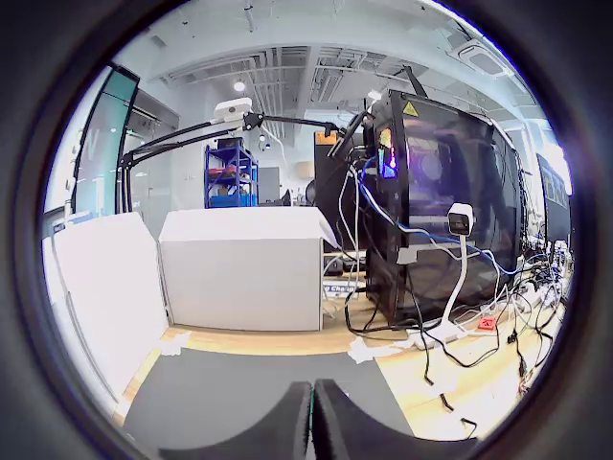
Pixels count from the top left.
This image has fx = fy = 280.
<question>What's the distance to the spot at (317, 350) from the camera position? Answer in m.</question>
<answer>Around 0.454 metres</answer>
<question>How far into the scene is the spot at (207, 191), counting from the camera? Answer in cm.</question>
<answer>Around 405.8 centimetres</answer>
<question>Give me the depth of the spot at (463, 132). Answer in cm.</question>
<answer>Around 45.9 centimetres</answer>
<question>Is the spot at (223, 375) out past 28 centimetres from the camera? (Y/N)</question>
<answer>Y</answer>
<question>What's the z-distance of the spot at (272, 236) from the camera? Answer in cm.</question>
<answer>Around 49.8 centimetres</answer>
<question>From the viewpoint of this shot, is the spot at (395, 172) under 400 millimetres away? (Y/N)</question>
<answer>N</answer>
